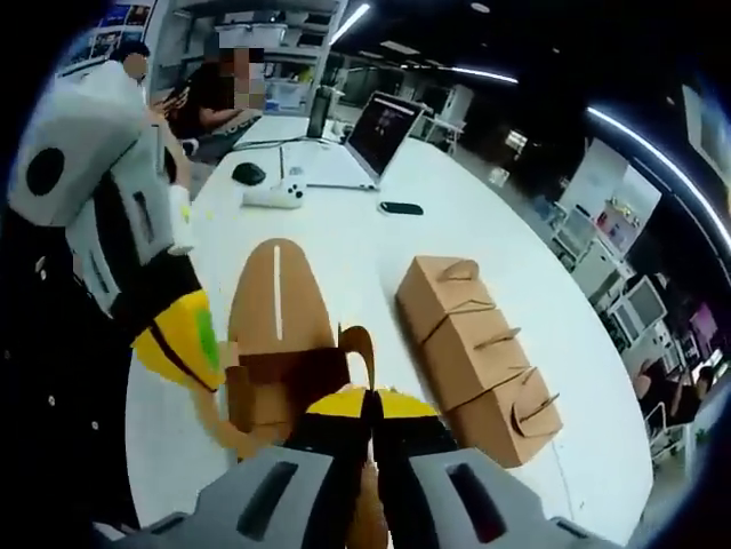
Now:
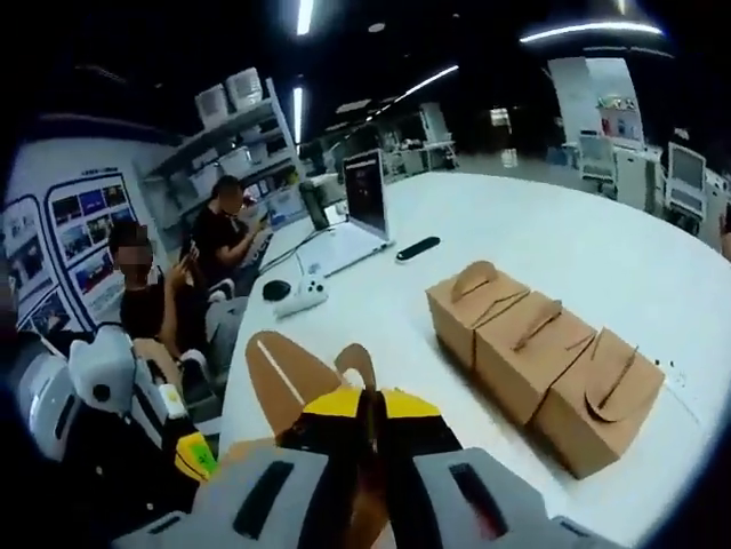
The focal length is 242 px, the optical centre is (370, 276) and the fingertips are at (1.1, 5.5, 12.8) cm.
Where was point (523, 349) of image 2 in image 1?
[481, 350]
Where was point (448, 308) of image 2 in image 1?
[432, 284]
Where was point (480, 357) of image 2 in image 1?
[436, 337]
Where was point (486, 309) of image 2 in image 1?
[462, 302]
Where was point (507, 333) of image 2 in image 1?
[474, 331]
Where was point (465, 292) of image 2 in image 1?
[450, 277]
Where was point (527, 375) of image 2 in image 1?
[478, 371]
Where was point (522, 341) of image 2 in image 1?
[484, 344]
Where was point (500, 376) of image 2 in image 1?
[450, 362]
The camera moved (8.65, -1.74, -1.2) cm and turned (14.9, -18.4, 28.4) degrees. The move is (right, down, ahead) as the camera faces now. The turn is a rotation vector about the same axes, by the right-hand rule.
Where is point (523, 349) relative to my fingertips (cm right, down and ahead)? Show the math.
In image 1: (481, 350)
Lens distortion: large, but it has little effect on this depth
Corrected for the turn = (481, 350) rotated by (-14.9, 18.4, -28.4) degrees = (667, 342)
Parallax in x = 667 - 523 = 144 px
Pixels from centre = 667 - 370 = 297 px
Depth = (focal length * move right - pixels from centre * move ahead) / parallax = (242 * 8.65 - 297 * (-1.2)) / 144 = (2093.3 - (-356.4)) / 144 = 2449.7 / 144 = 17.0 cm
Right of the camera ≈ 13.1 cm
Down from the camera ≈ 6.3 cm
Offset = (right, down, depth) - fingertips = (13.1, 6.3, 17.0) - (1.1, 5.5, 12.8) = (12.0, 0.8, 4.2) cm
Between the fingers? no
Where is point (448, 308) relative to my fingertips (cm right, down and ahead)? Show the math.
In image 1: (432, 284)
Lens distortion: small
Corrected for the turn = (432, 284) rotated by (-14.9, 18.4, -28.4) degrees = (538, 295)
Parallax in x = 538 - 448 = 90 px
Pixels from centre = 538 - 370 = 168 px
Depth = (focal length * move right - pixels from centre * move ahead) / parallax = (242 * 8.65 - 168 * (-1.2)) / 90 = (2093.3 - (-201.6)) / 90 = 2294.9 / 90 = 25.5 cm
Right of the camera ≈ 8.5 cm
Down from the camera ≈ 3.5 cm
Offset = (right, down, depth) - fingertips = (8.5, 3.5, 25.5) - (1.1, 5.5, 12.8) = (7.4, -2.0, 12.7) cm
Between the fingers? no
